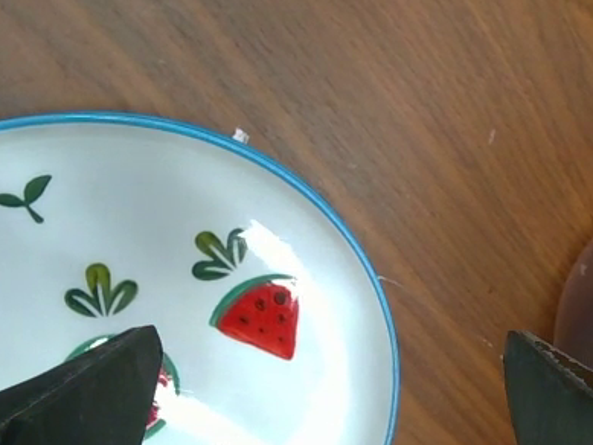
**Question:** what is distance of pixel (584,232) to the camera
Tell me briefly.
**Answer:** It's roughly 27.4 cm from the lens.

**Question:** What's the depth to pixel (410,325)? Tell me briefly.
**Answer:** I'd estimate 25.5 cm.

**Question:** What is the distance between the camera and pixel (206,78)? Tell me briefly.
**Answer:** Somewhere near 21.3 cm.

